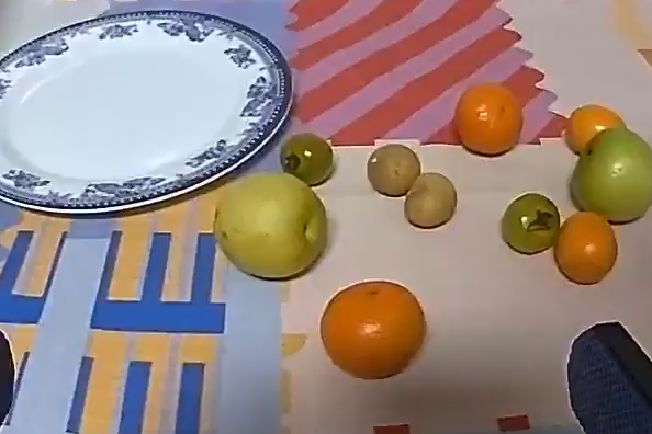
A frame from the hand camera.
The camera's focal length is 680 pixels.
**Suppose the lens faces north horizontally: is the plate at pixel (x=124, y=111) more to the west or east of the image centre? Format: JSON**
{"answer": "west"}

**Hit the plate at pixel (x=124, y=111) sideways toward the nearest side edge of the frame. Which way is that, right or left? Format: JSON**
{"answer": "left"}

